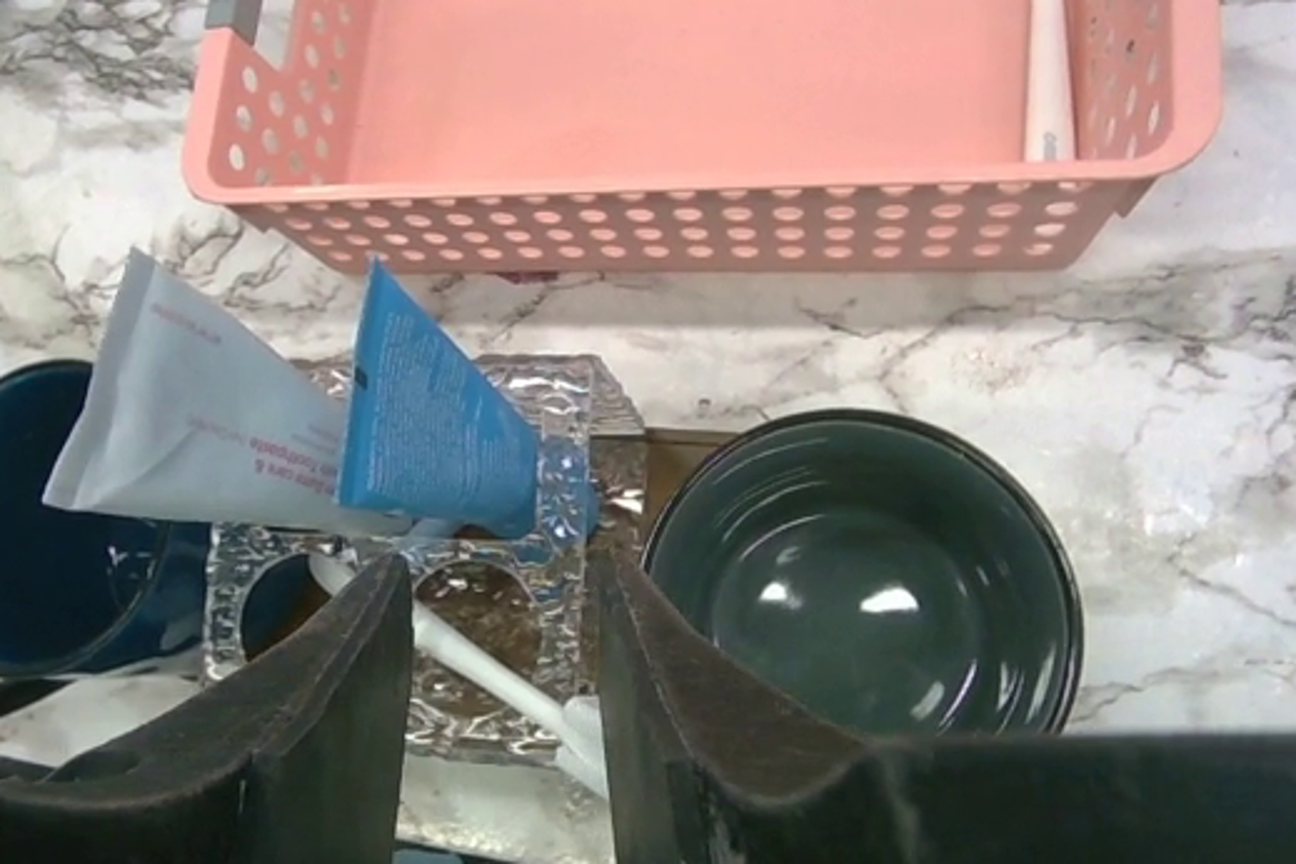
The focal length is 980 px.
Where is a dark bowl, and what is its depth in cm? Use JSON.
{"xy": [860, 583], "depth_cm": 28.2}
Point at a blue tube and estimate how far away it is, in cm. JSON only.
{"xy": [440, 415], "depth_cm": 20.0}
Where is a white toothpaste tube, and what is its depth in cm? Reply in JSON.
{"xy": [211, 440], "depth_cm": 20.3}
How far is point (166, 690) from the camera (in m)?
0.37
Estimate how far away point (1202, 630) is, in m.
0.28
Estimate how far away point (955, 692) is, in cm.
26.6
